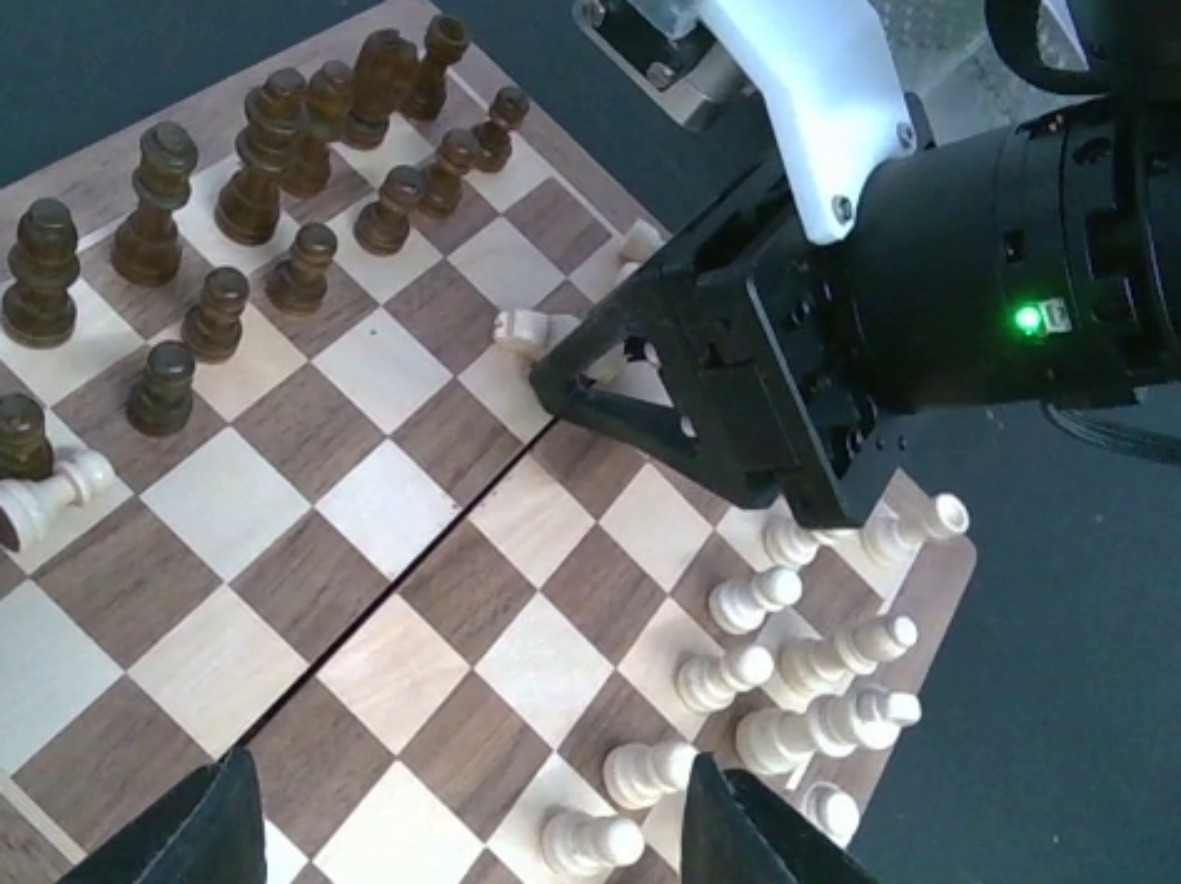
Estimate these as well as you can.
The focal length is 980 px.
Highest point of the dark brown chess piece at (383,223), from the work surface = 2in
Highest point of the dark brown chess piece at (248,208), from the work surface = 3in
